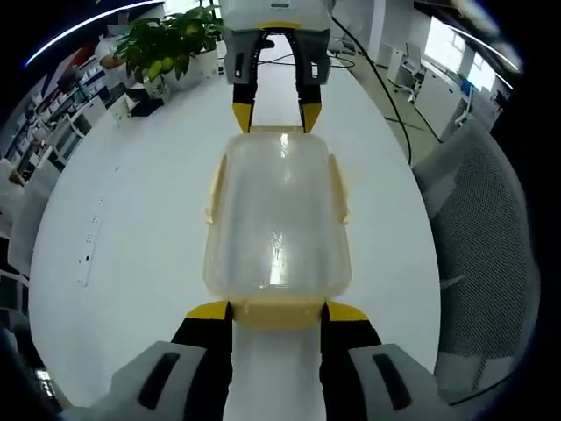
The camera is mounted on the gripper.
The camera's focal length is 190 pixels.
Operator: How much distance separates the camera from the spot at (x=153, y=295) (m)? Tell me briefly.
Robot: Roughly 0.183 m.
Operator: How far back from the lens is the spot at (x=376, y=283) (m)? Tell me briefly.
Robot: It's roughly 0.188 m from the lens.
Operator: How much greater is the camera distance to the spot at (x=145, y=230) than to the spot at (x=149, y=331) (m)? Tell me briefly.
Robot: The gap is 0.065 m.
